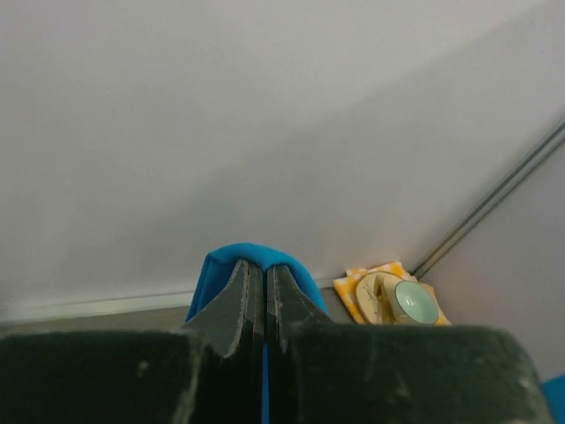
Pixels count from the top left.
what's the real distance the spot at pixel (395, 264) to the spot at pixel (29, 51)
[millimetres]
Somewhere around 878 millimetres.

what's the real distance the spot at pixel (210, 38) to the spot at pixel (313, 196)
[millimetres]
Somewhere around 336 millimetres.

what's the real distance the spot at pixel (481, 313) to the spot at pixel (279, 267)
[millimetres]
Somewhere around 946 millimetres.

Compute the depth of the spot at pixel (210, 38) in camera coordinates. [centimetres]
It's about 41.0 centimetres away.

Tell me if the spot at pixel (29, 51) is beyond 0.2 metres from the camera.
Yep.

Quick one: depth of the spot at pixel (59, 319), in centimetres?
Approximately 62.5 centimetres.

